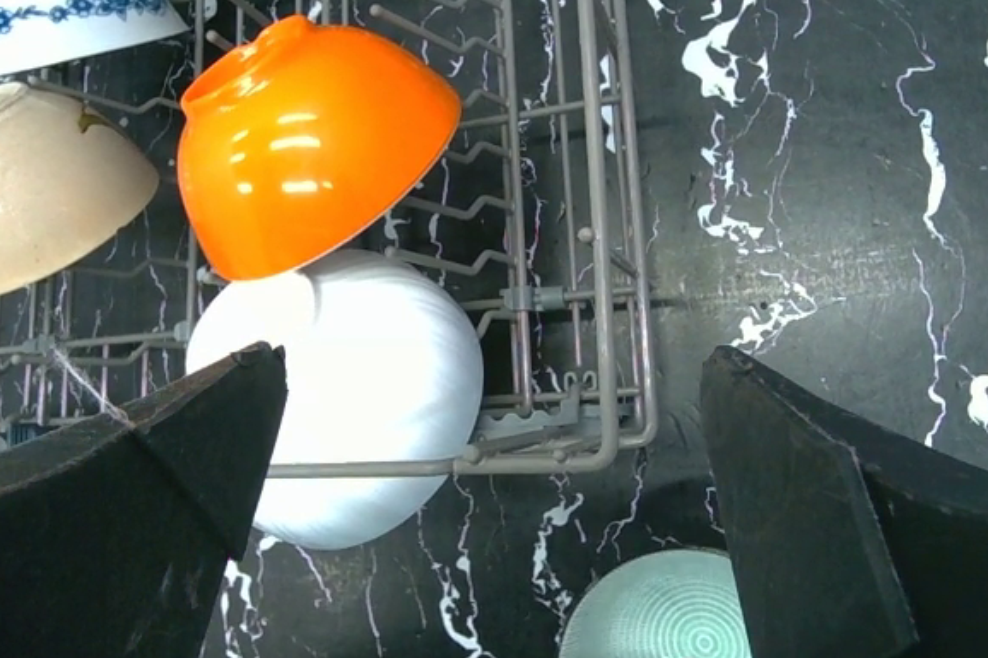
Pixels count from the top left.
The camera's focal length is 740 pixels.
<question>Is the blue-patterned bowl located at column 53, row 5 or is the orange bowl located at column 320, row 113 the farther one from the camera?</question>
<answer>The blue-patterned bowl.</answer>
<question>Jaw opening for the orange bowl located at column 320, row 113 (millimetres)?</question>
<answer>Approximately 100mm.</answer>
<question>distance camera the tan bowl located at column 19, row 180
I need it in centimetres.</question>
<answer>Approximately 31.4cm.</answer>
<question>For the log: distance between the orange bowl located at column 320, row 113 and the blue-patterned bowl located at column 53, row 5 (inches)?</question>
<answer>Approximately 7.6in.</answer>
